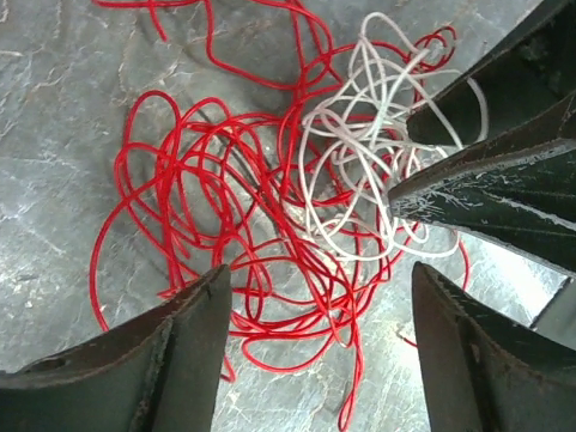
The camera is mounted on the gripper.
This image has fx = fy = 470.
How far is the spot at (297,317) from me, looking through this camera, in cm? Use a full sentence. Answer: The distance between the lens and the spot at (297,317) is 22.9 centimetres.
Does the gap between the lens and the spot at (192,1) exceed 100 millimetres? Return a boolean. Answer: True
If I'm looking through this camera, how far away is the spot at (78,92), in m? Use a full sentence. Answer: Looking through the camera, the spot at (78,92) is about 0.183 metres away.
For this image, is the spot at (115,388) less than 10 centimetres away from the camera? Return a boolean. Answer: True
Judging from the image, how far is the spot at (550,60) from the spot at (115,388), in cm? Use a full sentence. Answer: The direct distance between the spot at (550,60) and the spot at (115,388) works out to 15.8 centimetres.
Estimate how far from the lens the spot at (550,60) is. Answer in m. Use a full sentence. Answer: The z-distance from the camera to the spot at (550,60) is 0.150 metres.
